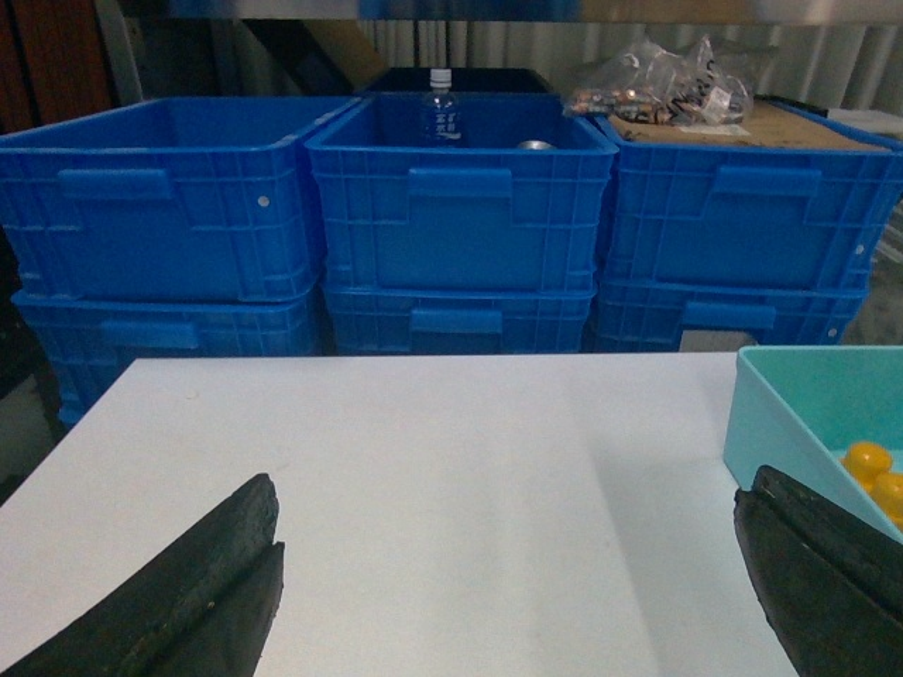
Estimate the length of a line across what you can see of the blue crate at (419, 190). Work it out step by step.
True size: about 28.4 cm
Opposite edges: (321, 188), (602, 195)
Apparent size = sqrt((602 - 321)^2 + (195 - 188)^2) = 281 px
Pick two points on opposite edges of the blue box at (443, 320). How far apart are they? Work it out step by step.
True size: about 29.0 cm
Opposite edges: (332, 320), (586, 320)
Apparent size = 586 - 332 = 254 px
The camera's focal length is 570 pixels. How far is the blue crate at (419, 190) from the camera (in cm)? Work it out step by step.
Distance from the camera = focal length * true size / apparent size = 570 * 28.4 / 281 = 57.6 cm
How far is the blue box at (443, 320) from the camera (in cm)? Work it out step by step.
Distance from the camera = focal length * true size / apparent size = 570 * 29.0 / 254 = 65.1 cm
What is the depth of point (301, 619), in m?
0.34
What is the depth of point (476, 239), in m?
0.60
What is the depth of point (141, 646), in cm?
6.4
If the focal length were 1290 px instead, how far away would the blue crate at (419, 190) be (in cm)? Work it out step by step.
Distance from the camera = focal length * true size / apparent size = 1290 * 28.4 / 281 = 130.4 cm
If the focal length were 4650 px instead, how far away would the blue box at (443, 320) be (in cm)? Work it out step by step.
Distance from the camera = focal length * true size / apparent size = 4650 * 29.0 / 254 = 530.9 cm
